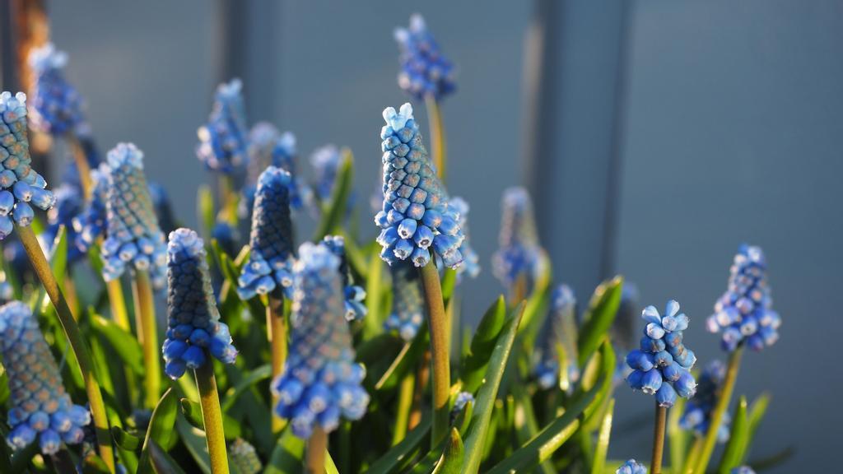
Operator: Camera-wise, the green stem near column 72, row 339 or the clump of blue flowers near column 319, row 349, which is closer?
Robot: clump of blue flowers
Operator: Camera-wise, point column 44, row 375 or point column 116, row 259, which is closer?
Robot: point column 44, row 375
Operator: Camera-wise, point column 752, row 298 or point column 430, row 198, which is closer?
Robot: point column 430, row 198
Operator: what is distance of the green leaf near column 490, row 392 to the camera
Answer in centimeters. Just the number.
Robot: 31.9
